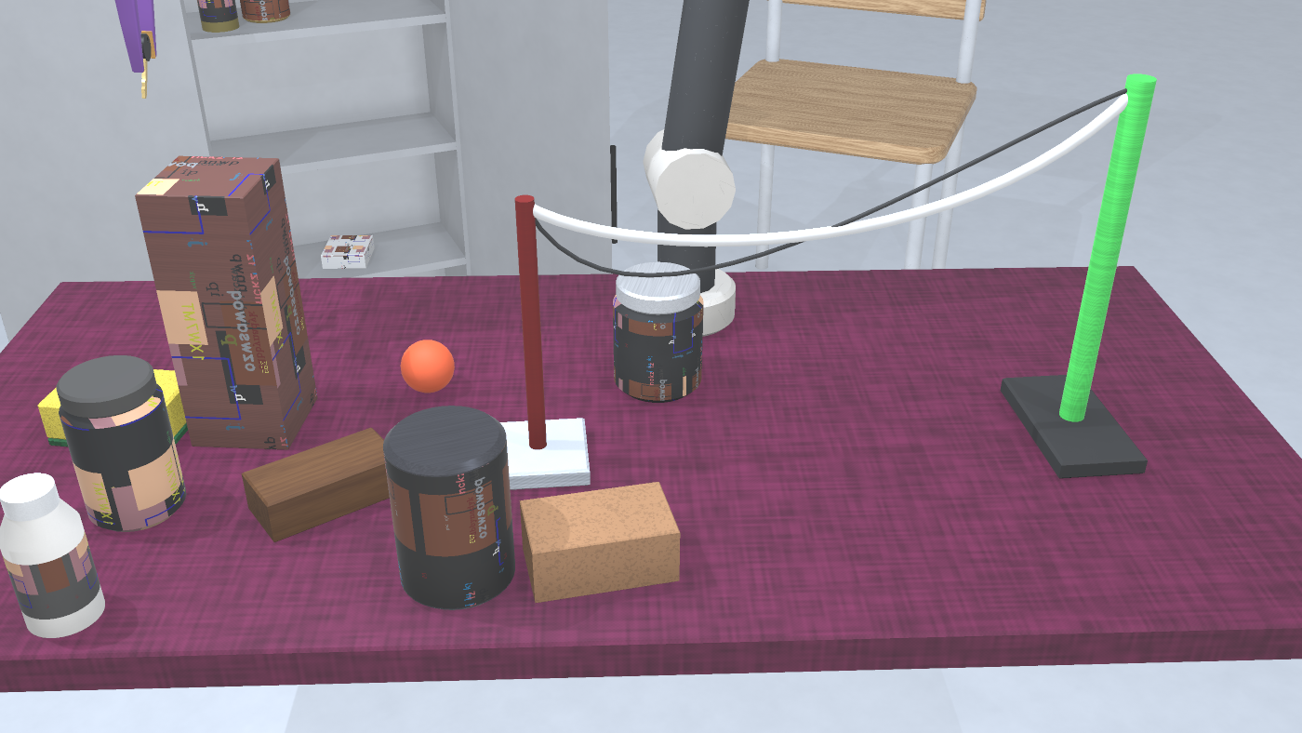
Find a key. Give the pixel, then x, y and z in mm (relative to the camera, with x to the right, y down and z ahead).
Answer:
(146, 58), at (-383, -234, 925)

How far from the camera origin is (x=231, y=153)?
2.033 meters

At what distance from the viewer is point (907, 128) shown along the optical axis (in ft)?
6.895

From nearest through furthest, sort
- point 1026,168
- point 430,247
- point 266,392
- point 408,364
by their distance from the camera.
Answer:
point 1026,168 → point 266,392 → point 408,364 → point 430,247

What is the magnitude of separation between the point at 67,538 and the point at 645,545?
0.345 metres

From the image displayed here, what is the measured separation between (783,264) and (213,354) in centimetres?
192.9

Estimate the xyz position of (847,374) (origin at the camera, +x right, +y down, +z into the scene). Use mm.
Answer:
(164, 7, 1016)

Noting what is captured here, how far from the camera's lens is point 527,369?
86.0 cm

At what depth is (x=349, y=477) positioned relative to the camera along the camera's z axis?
83.6 centimetres

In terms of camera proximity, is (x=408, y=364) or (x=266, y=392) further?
(x=408, y=364)

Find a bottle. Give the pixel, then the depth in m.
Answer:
(48, 558), 0.716 m

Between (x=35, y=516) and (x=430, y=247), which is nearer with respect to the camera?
(x=35, y=516)

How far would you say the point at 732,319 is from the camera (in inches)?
42.81

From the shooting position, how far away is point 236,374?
2.907 feet

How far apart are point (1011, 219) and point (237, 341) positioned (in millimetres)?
2367

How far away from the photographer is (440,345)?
3.205 ft

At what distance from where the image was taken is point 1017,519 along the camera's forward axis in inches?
33.31

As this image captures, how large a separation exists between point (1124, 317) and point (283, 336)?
0.730 m

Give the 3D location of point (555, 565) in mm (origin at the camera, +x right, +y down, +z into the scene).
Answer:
(-59, 123, 758)
